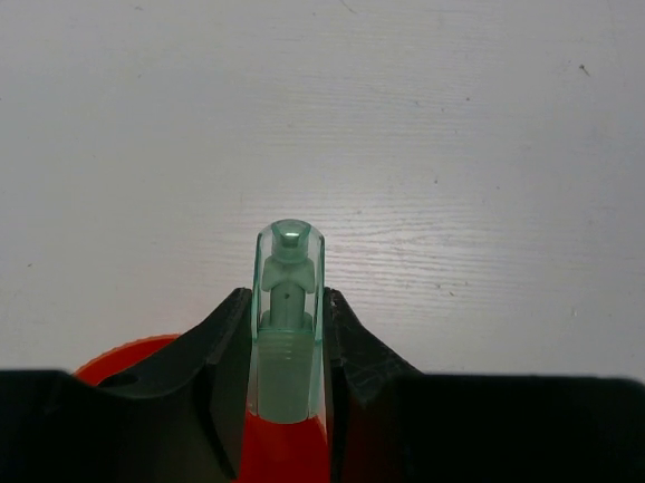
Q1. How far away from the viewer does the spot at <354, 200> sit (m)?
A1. Approximately 0.308 m.

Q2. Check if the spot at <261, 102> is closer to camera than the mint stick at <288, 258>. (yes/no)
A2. No.

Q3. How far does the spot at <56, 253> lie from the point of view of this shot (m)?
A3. Approximately 0.298 m.

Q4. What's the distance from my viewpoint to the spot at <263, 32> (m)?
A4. Approximately 0.331 m.

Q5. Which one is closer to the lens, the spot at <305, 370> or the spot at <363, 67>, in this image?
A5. The spot at <305, 370>.

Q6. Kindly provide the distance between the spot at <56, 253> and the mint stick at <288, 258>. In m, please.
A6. Approximately 0.242 m.

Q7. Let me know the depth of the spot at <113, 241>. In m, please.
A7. Approximately 0.301 m.

